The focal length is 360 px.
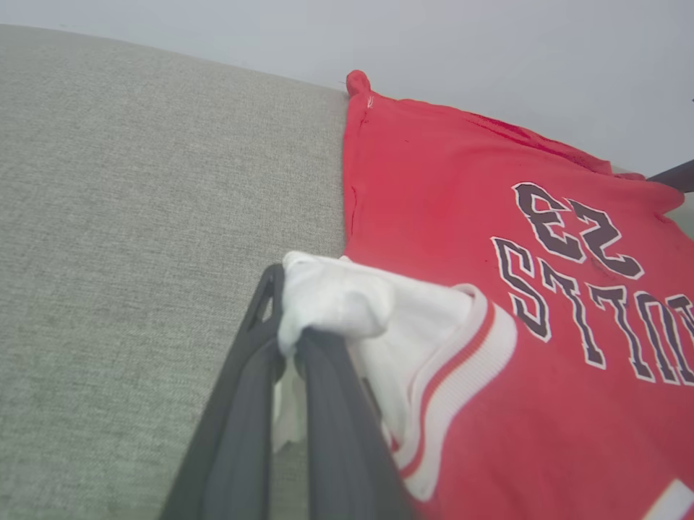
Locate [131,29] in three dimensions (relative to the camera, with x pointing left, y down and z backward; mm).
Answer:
(314, -339, -465)

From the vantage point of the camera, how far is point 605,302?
0.773 ft

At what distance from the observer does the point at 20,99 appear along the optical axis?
0.205 meters

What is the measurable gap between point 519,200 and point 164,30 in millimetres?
525

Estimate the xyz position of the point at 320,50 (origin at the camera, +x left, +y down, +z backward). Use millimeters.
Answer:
(39, -313, -511)

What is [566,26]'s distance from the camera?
1.702 ft

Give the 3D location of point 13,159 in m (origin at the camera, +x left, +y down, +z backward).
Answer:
(0.183, -0.055, -0.168)

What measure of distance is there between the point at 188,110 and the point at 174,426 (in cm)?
22.2

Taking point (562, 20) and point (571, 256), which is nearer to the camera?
point (571, 256)

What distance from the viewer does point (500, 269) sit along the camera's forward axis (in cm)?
22.2

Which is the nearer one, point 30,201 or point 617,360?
point 30,201

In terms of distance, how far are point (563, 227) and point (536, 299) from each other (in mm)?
98

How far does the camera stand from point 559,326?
0.207 m

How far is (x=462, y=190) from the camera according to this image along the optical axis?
0.273m

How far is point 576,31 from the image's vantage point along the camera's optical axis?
1.721 feet

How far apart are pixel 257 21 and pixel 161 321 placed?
1.643 feet

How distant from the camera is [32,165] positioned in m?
0.169

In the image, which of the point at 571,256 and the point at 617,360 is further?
the point at 571,256

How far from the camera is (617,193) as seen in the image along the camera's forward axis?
0.351 meters

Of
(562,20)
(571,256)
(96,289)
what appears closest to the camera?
(96,289)

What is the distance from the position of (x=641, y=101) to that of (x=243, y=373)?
31.48 inches

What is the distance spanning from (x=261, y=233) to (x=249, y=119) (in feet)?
0.416

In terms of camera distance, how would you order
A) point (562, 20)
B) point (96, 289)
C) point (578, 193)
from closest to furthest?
point (96, 289), point (578, 193), point (562, 20)
